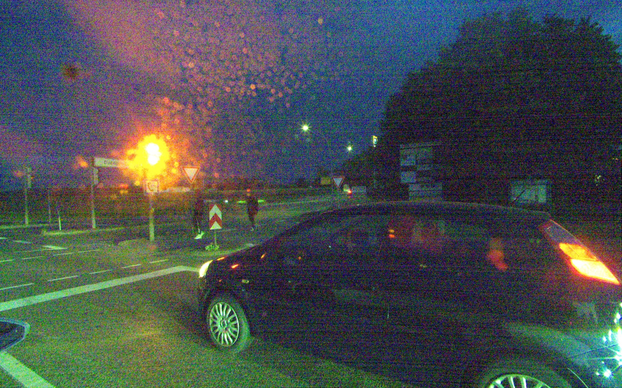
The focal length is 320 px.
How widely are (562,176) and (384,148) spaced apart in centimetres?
1202

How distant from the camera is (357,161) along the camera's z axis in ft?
178

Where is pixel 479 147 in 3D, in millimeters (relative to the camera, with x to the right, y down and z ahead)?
(10292, -3082, 19495)

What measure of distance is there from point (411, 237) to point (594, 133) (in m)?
22.2

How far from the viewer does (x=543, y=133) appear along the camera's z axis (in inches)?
845

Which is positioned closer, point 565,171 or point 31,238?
point 31,238

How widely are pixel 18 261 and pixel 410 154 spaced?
23441 mm

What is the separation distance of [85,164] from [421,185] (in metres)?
22.1

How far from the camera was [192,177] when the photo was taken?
44.9 ft

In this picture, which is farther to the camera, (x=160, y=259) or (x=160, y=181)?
(x=160, y=181)

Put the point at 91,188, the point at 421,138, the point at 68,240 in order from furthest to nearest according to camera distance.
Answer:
the point at 421,138
the point at 91,188
the point at 68,240

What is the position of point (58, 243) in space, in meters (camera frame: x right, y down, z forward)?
(-9.35, 1.56, 11.77)

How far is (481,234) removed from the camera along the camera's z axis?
2.20 metres

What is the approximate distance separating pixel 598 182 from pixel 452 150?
65.1ft

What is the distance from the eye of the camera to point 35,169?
2123cm

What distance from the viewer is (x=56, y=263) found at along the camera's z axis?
7.84 meters

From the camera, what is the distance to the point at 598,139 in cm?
1774

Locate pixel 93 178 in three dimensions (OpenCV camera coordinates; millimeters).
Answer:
(-11723, -1124, 17129)

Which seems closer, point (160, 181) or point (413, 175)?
point (160, 181)

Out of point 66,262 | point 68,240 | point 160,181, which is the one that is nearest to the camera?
point 66,262

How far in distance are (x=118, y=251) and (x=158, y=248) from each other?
1114mm

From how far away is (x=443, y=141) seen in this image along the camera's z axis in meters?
23.8

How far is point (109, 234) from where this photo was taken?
48.8 ft
